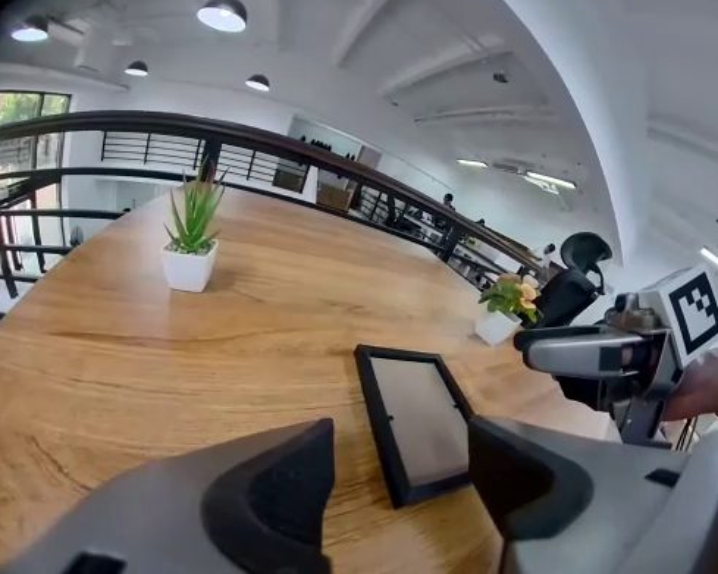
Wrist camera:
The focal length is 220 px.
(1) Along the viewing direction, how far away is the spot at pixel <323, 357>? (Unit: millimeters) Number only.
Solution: 213
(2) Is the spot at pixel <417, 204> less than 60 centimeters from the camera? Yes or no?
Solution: no
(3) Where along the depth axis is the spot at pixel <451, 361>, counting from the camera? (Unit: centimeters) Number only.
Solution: 27.7
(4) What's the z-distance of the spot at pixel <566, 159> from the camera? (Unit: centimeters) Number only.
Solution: 278.0
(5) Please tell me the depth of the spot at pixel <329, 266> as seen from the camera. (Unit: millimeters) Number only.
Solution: 418
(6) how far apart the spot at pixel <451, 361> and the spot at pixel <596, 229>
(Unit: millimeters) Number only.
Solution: 5581
